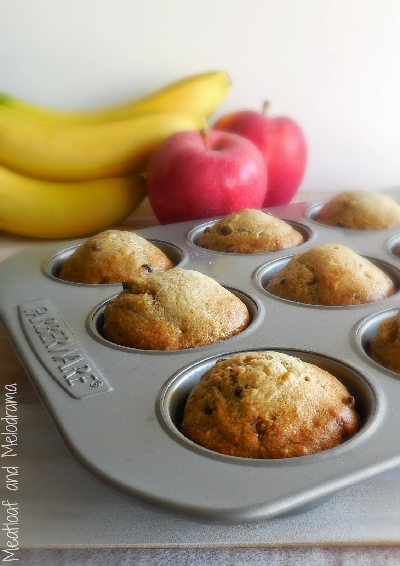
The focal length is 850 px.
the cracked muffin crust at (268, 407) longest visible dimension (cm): 6.0
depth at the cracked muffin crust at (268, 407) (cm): 30.0
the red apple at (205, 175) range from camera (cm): 49.5
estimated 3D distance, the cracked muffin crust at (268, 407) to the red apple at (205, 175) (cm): 22.3
